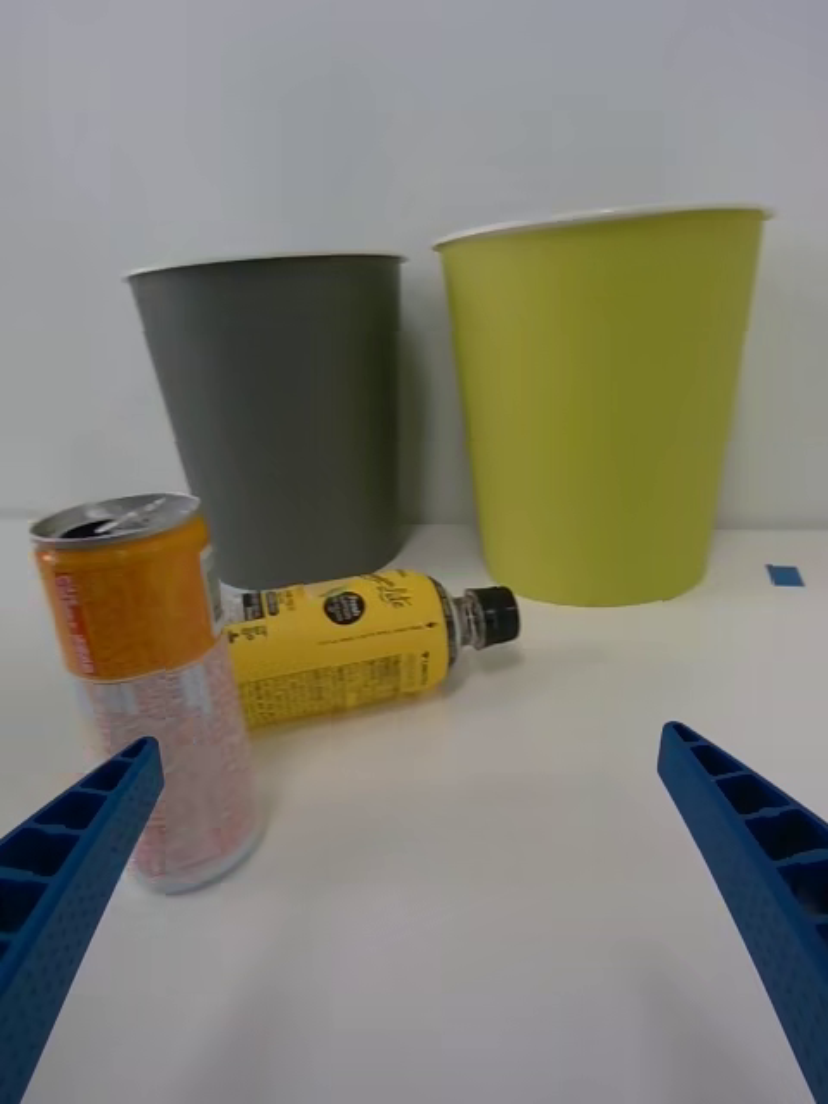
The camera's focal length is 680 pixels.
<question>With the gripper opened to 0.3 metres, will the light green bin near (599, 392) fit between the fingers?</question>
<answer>Yep.</answer>
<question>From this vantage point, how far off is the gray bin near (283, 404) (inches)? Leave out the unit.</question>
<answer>18.1</answer>
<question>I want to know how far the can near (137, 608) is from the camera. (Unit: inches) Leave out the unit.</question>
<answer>8.0</answer>
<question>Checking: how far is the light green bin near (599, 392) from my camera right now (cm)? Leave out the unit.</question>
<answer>39.2</answer>
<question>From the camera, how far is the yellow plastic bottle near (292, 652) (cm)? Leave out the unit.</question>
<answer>31.2</answer>
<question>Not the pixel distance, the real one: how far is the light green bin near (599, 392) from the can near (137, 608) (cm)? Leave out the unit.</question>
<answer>29.1</answer>
